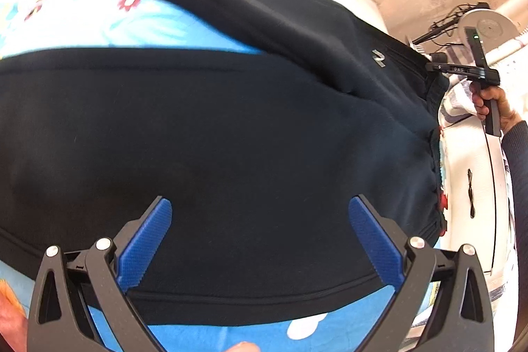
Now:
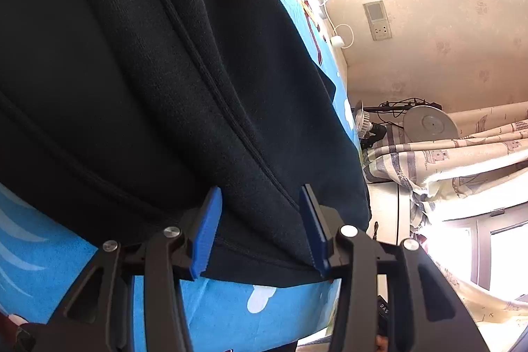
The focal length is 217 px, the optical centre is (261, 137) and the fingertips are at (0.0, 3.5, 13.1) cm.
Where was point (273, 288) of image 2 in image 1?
[323, 314]
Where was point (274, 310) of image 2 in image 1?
[331, 329]
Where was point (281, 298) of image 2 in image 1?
[339, 316]
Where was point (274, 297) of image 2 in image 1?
[327, 319]
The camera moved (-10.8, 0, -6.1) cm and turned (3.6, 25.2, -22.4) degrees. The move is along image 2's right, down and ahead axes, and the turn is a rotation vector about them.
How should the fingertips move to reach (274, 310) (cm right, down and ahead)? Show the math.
Same point in image 1: (331, 329)
Lens distortion: too large to triangulate
Depth by eye ≈ 19.2 cm
Right of the camera ≈ 1.4 cm
Down from the camera ≈ 20.1 cm
From the fingertips = (right, down, depth) - fingertips = (1.4, 20.1, 19.2) - (0.0, 3.5, 13.1) = (1.4, 16.6, 6.1) cm
Between the fingers? no
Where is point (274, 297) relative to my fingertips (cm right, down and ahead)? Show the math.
Same point in image 1: (327, 319)
Lens distortion: too large to triangulate
Depth by eye ≈ 19.8 cm
Right of the camera ≈ 1.5 cm
Down from the camera ≈ 18.3 cm
From the fingertips = (right, down, depth) - fingertips = (1.5, 18.3, 19.8) - (0.0, 3.5, 13.1) = (1.5, 14.8, 6.7) cm
Between the fingers? no
